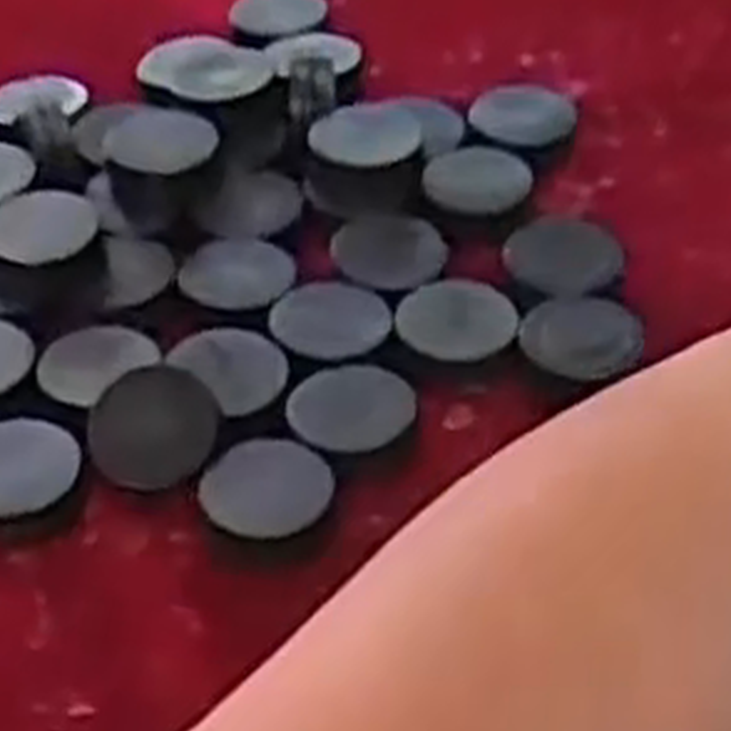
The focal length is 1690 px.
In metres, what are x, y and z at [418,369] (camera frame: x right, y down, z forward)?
(0.014, 0.001, 0.446)

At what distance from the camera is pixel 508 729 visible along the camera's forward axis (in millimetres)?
282

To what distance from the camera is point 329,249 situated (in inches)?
18.94

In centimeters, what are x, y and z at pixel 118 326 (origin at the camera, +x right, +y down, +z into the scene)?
(-6.7, -1.0, 45.8)

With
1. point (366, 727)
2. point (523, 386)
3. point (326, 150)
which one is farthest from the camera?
point (326, 150)

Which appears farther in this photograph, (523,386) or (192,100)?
(192,100)

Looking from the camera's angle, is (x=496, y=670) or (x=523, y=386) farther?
(x=523, y=386)

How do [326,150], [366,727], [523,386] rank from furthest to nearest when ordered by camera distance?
[326,150], [523,386], [366,727]

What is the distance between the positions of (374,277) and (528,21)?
0.261 metres

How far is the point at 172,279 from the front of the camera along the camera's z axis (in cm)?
47.3

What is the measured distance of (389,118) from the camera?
1.661ft

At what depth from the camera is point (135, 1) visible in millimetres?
667

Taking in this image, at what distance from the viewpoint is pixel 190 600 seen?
39.4cm

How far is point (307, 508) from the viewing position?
1.347 ft

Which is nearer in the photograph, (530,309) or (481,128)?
(530,309)

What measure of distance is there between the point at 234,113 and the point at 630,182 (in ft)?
0.399

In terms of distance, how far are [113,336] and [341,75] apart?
0.437ft

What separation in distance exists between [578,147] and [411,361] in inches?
4.52

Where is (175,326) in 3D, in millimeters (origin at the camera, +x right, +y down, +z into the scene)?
(-52, -10, 458)

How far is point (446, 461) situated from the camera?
1.420ft

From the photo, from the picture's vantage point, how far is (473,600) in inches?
11.92

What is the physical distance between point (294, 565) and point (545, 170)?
6.70 inches

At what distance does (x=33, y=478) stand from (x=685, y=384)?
0.167 meters
